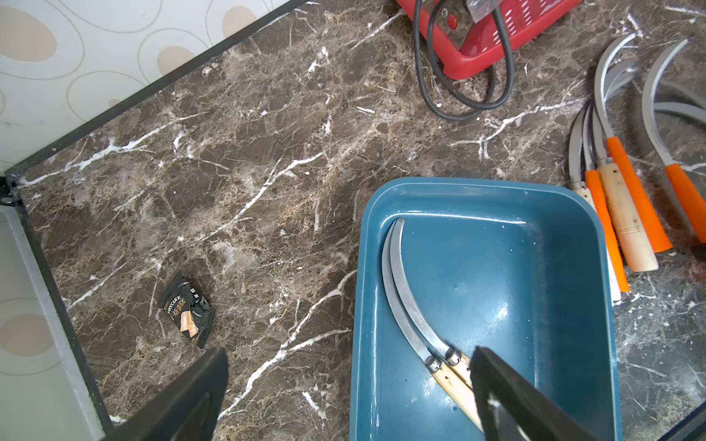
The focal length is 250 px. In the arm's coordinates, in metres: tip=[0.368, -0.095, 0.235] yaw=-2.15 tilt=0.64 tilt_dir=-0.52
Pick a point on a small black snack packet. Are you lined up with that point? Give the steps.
Small black snack packet: pixel (185, 305)
Spot straight below the gripper: (356, 301)
Offset right in the picture ≈ -0.208 m
Offset up in the picture ≈ -0.011 m
Picture right, in the arm's axes = (cos(yaw), sin(yaw)) = (cos(-2.15), sin(-2.15)) = (-0.547, -0.837)
Picture up, in the arm's axes = (-sin(yaw), cos(yaw)) = (0.837, -0.547)
Move = offset right * picture right + offset up * picture up = -0.208 * (-0.547, -0.837) + (-0.011) * (0.837, -0.547) = (0.105, 0.180) m
New position = tip + move = (0.368, -0.095) + (0.105, 0.180) = (0.473, 0.085) m
Distance to move = sqrt(0.105^2 + 0.180^2) = 0.208 m
Lined up (within 0.02 m)? 0.208 >= 0.02, so no
